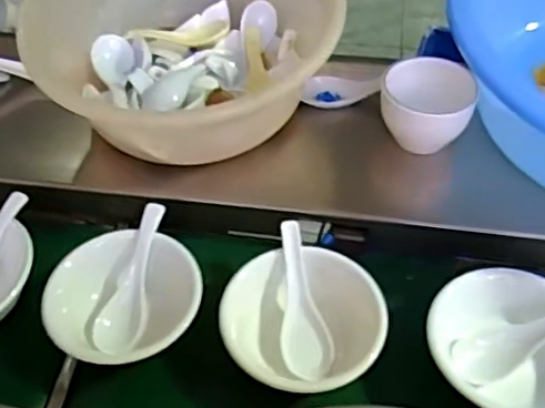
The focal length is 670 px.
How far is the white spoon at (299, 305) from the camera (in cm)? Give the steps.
Edges: (281, 222), (321, 380)
Real span across the view ≈ 11.8 cm
Apparent span = √((321 − 281)² + (380 − 222)²) = 163 px
Depth = focal length × real span / apparent span = 670 × 11.8 / 163 = 48.5 cm
